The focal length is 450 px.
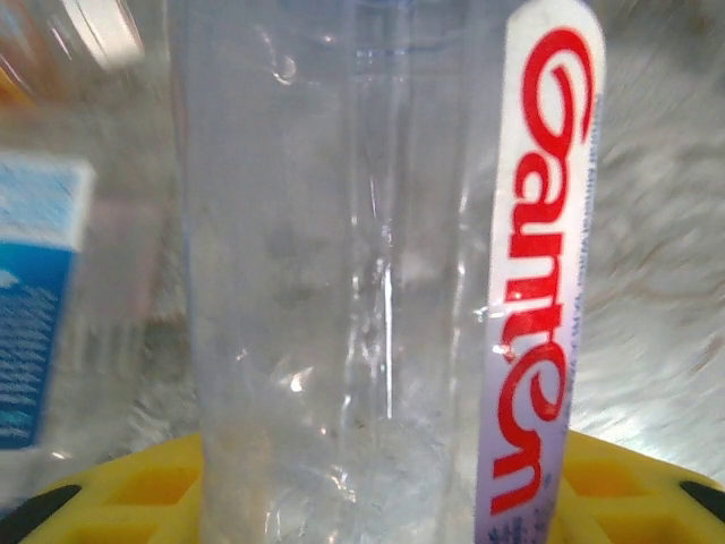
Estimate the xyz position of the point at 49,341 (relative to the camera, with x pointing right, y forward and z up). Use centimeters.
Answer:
(-9.8, 13.5, -2.1)

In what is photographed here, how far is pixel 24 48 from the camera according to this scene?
0.155 meters

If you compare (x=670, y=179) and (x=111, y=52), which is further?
(x=670, y=179)

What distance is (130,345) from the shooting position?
0.616 ft

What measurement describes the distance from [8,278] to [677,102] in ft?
0.957

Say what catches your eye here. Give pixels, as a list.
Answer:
- clear red-lettered bottle [341,285]

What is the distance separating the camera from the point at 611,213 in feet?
0.692

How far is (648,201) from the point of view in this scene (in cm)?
21.3

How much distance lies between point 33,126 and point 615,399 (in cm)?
28.8

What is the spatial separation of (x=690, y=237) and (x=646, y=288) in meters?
0.035

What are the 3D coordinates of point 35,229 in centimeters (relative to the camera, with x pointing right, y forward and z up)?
(-10.4, 13.8, 1.4)

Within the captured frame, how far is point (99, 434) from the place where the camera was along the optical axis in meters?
0.183

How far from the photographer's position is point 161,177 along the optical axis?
7.70 inches

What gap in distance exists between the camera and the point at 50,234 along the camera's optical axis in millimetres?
138

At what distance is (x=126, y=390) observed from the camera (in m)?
0.186

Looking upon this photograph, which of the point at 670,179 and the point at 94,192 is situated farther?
the point at 670,179

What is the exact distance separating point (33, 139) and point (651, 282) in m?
0.289

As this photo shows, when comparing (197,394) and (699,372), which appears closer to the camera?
(197,394)
